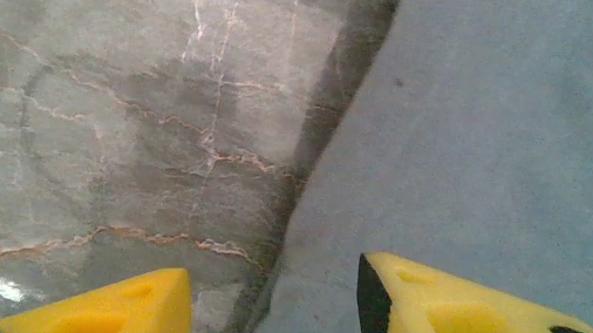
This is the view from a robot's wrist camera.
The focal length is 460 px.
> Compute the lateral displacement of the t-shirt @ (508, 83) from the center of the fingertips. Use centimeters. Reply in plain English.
The side-to-side move that centers the gripper on the t-shirt @ (508, 83) is 7.7 cm to the right.
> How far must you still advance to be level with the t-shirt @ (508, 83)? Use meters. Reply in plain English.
The forward offset of the t-shirt @ (508, 83) from the gripper's fingertips along the gripper's axis is 0.072 m.
